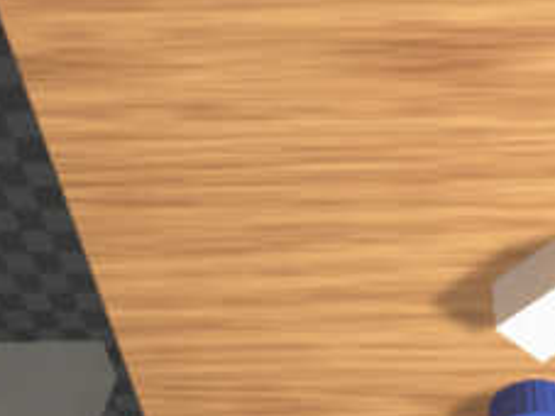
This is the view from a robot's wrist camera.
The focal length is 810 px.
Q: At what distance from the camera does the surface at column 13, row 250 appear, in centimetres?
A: The surface at column 13, row 250 sits about 175.1cm away.
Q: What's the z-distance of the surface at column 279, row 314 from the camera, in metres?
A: Roughly 0.496m.
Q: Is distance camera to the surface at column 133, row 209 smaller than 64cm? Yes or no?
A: Yes.
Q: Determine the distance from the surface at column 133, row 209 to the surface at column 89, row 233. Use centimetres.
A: Somewhere around 3.3cm.
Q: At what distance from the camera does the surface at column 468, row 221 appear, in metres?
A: 0.429m from the camera.
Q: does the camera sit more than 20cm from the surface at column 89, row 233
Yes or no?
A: Yes.
